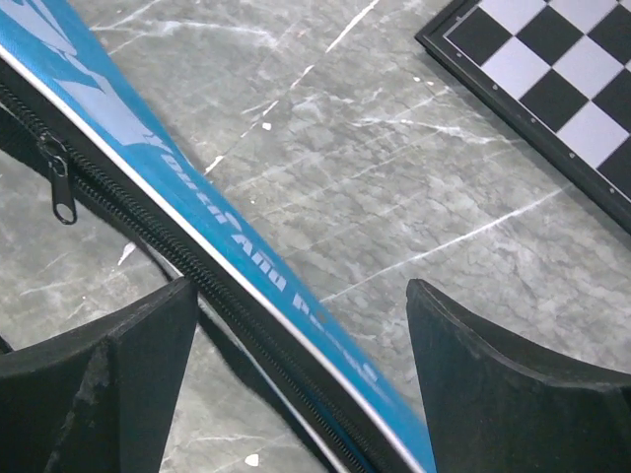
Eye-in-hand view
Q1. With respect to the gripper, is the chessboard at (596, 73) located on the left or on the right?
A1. right

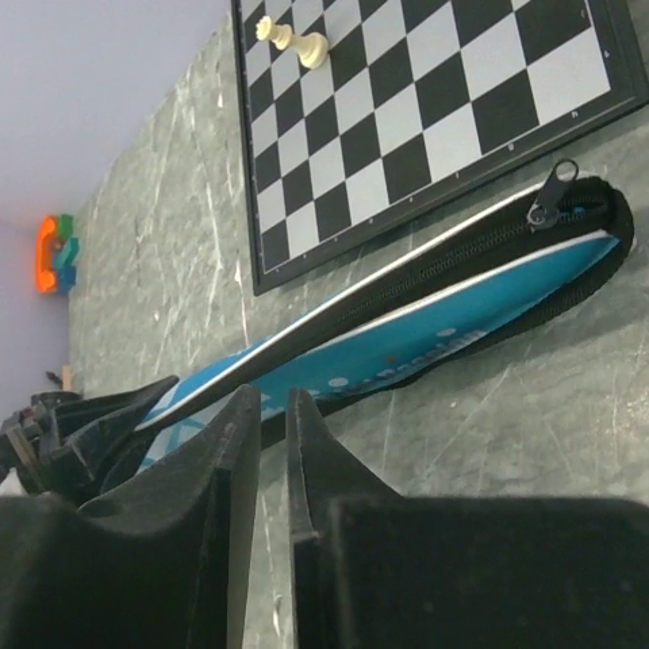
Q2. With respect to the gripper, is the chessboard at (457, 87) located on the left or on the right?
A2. right

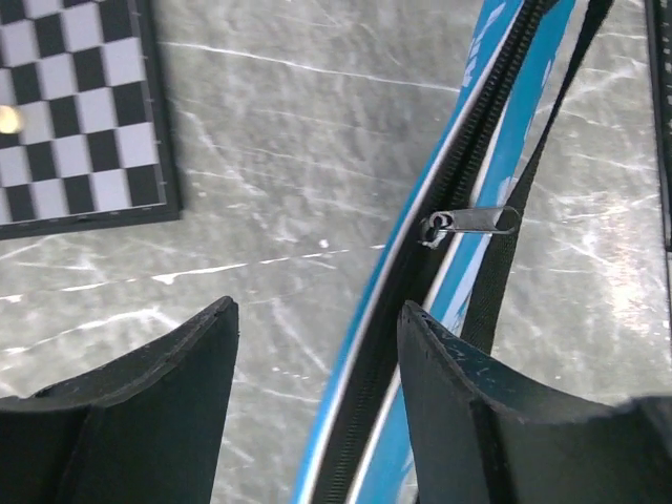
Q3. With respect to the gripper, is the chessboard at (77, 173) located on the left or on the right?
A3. left

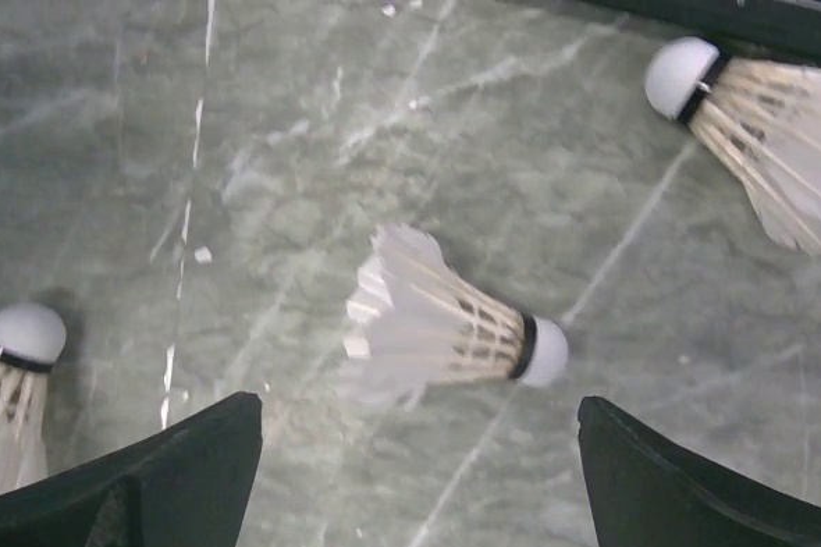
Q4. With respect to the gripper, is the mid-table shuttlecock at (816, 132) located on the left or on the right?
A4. right

